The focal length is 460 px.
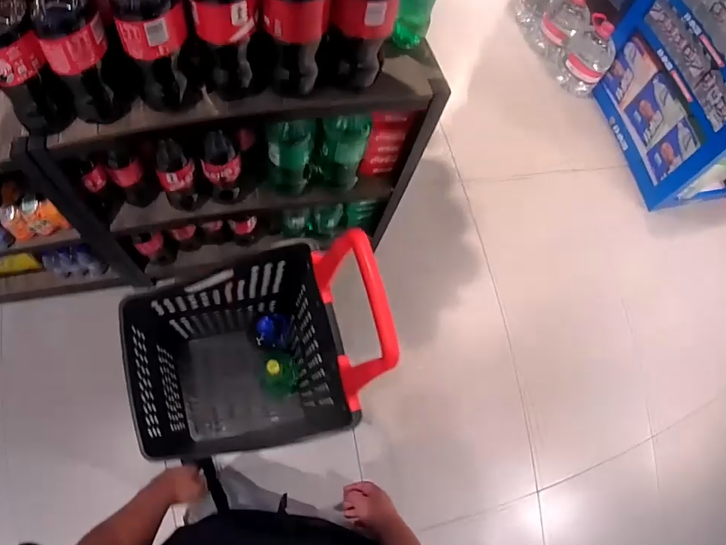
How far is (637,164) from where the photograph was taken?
1885mm

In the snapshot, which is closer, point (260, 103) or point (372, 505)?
point (372, 505)

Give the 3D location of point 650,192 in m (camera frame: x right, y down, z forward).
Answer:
(1.360, -0.344, 1.839)

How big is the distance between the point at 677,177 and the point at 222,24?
2021 millimetres

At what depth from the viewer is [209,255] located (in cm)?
129.8

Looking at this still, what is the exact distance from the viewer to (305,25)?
1.967 feet

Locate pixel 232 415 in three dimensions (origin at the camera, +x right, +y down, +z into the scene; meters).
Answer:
(-0.393, 0.449, 1.351)

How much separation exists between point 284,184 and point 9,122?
629 millimetres

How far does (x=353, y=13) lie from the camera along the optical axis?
0.613 m

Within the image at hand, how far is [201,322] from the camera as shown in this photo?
121.6 cm

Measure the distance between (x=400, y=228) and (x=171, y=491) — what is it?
1.250 m

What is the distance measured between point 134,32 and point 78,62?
0.097 meters

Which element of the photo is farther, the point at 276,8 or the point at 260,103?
the point at 260,103

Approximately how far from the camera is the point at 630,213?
6.419ft

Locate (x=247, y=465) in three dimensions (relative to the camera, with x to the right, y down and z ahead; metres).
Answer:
(-0.321, 0.569, 1.246)

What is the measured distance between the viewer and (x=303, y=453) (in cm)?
127.3

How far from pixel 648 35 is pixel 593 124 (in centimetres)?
55.4

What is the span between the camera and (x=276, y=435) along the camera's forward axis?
1.250 metres

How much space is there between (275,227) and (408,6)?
812 millimetres

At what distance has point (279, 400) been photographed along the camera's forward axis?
1.329 metres
